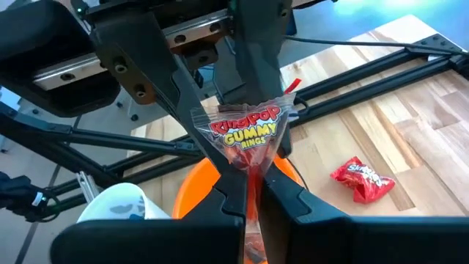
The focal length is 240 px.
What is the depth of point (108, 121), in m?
2.300
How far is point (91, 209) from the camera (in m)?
0.405
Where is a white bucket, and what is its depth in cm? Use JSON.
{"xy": [122, 202], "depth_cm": 43.5}
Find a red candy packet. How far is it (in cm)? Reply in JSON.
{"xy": [371, 185], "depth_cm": 34.0}
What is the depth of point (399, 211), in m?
0.328
